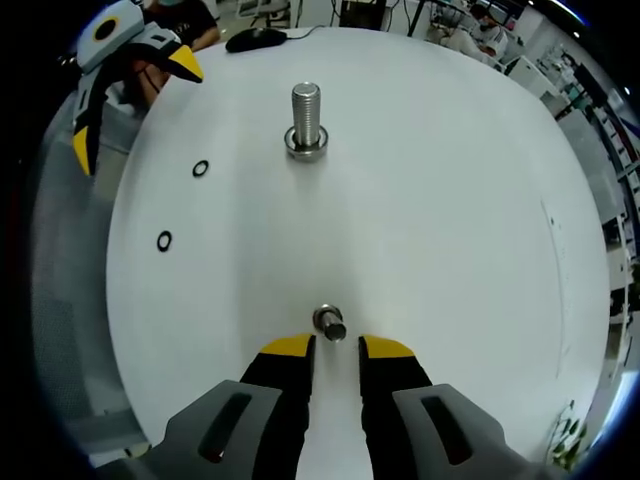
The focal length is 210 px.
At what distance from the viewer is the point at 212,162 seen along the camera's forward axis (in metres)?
0.166

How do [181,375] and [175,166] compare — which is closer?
[181,375]

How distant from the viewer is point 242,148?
170 millimetres

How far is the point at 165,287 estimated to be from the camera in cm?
13.7

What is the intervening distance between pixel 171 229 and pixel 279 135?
130 millimetres

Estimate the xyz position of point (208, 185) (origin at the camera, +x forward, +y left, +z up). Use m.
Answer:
(0.160, 0.104, 0.052)

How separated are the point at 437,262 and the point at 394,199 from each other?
0.062m

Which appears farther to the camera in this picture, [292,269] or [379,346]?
[292,269]

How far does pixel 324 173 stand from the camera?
0.546ft

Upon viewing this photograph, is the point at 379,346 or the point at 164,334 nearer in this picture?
the point at 379,346

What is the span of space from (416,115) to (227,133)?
206 mm

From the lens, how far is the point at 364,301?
0.144 m

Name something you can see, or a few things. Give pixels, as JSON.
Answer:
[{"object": "ring", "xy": [306, 150]}]

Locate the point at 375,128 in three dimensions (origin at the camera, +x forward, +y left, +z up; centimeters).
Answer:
(18.3, -4.7, 11.4)

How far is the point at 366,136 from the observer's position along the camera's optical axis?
179 millimetres

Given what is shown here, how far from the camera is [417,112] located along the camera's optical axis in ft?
0.641

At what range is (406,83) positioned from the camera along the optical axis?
0.212 meters

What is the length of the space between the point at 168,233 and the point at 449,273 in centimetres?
24.1
